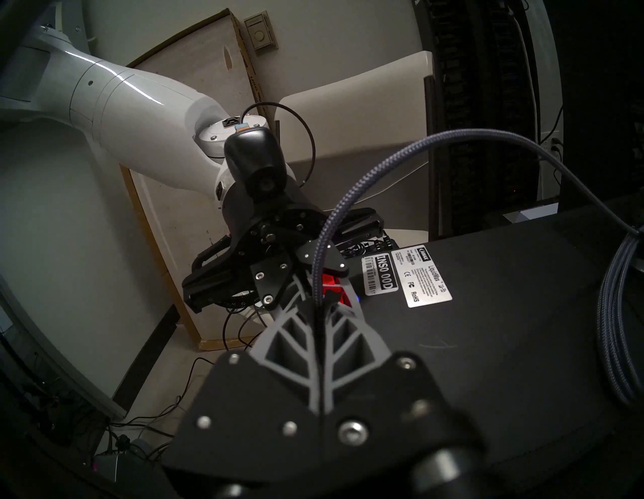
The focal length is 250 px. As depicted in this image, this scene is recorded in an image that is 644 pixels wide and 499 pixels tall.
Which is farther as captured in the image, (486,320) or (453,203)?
(453,203)

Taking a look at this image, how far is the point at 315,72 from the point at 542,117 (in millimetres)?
884

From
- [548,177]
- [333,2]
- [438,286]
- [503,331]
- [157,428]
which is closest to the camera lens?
[503,331]

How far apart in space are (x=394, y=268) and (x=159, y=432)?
1.108 meters

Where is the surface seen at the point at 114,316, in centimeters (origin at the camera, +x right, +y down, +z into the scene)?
(-90.6, 32.4, 95.4)

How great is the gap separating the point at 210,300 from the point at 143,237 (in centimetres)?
131.5

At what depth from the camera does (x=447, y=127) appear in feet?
2.593

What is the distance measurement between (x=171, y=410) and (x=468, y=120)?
1.534m

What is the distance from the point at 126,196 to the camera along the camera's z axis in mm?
1112

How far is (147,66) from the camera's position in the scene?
2.461ft

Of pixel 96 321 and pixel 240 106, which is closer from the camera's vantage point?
pixel 240 106

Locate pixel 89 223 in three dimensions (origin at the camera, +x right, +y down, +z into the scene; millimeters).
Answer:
(-996, -87, 909)

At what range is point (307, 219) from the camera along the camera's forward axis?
0.166 m

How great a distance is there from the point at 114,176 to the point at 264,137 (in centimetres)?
135.8

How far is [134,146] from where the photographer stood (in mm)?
220

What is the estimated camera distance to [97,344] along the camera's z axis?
0.843 m

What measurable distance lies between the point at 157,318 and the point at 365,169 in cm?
125.7

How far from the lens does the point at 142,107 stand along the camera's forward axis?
8.13 inches

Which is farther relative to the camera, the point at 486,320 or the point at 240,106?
the point at 240,106

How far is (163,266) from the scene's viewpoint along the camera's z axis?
3.290 ft

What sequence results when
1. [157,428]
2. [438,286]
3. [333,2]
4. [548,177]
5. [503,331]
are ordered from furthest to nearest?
[548,177], [157,428], [333,2], [438,286], [503,331]

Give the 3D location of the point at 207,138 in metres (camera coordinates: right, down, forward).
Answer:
(-0.111, -0.105, 0.234)

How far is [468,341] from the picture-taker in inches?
5.14
